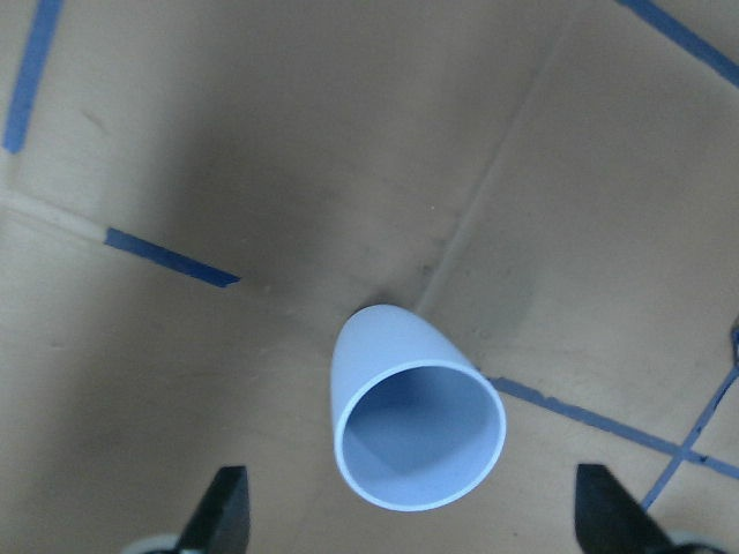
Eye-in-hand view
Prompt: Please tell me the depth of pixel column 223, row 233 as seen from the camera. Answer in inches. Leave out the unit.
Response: 11.8

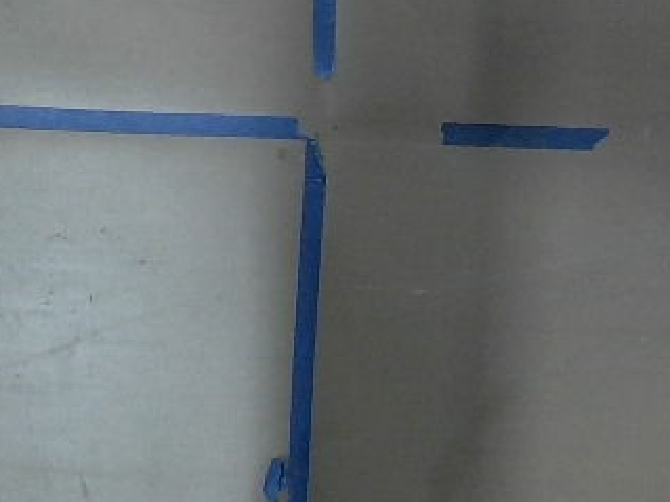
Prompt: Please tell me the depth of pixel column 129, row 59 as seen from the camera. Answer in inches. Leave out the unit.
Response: 16.6

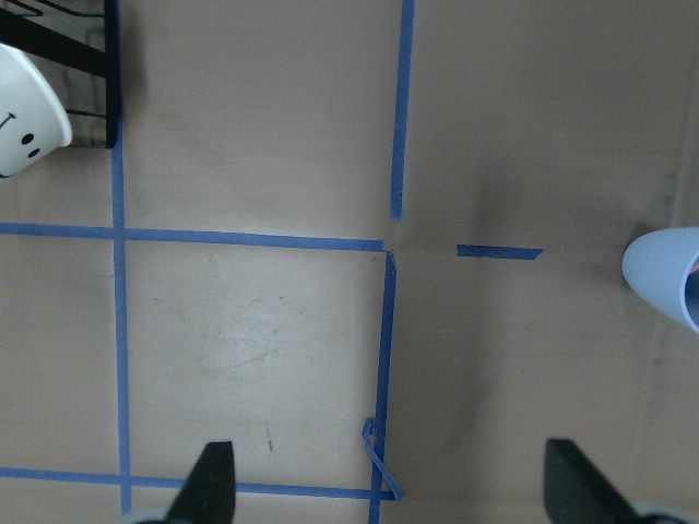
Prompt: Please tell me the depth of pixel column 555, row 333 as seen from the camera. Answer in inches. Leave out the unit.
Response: 17.6

